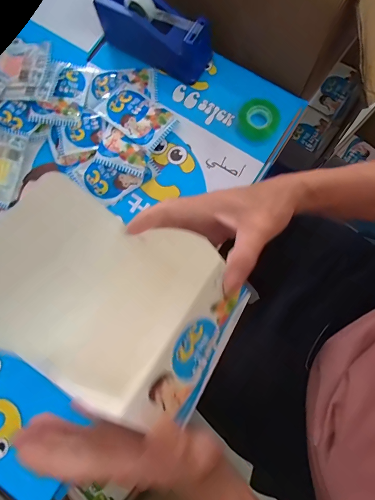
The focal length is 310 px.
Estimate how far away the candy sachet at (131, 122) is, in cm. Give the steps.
Edges: (110, 95), (164, 138)
Actual size ~ 9.4 cm
Apparent size = sqrt((164 - 110)**2 + (138 - 95)**2) = 69 px
Depth = focal length * actual size / apparent size = 310 * 9.4 / 69 = 42.2 cm
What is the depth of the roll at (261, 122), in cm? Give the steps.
Edges: (258, 98), (258, 142)
Actual size ~ 6.0 cm
Apparent size = 142 - 98 = 44 px
Depth = focal length * actual size / apparent size = 310 * 6.0 / 44 = 42.3 cm
